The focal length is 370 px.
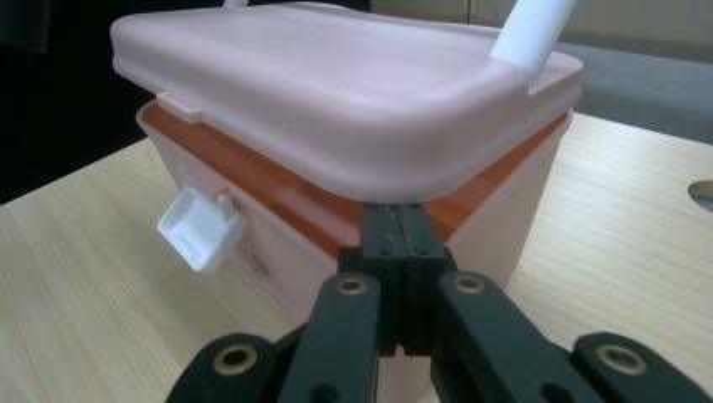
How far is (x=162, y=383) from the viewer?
0.220 m

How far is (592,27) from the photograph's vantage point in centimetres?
128.6

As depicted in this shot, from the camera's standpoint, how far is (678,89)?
5.677 feet

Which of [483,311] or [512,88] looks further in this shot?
[512,88]

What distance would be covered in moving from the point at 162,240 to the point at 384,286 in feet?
0.958

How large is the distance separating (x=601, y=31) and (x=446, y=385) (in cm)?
160.6

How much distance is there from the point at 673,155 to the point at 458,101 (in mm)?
389

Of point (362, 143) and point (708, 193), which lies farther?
point (708, 193)

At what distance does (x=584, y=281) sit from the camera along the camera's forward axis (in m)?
0.254

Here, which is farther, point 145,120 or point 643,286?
point 643,286

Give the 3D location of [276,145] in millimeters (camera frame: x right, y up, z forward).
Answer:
(-23, 16, 106)

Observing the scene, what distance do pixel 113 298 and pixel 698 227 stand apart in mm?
450

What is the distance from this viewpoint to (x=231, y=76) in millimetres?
120

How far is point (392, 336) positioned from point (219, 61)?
4.38 inches

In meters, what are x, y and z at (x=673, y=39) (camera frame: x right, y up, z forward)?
(1.016, 0.519, 1.163)

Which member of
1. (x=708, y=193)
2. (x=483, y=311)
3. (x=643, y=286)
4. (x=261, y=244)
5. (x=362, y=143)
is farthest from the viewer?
(x=708, y=193)

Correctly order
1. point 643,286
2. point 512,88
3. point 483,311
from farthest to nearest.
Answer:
1. point 643,286
2. point 512,88
3. point 483,311

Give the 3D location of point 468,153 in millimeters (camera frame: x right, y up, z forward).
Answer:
(29, 12, 95)

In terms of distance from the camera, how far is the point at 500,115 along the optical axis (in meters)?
0.107

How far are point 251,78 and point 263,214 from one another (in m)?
0.064

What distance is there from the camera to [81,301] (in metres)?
0.270

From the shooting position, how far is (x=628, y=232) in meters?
0.284

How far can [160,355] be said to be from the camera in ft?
0.766
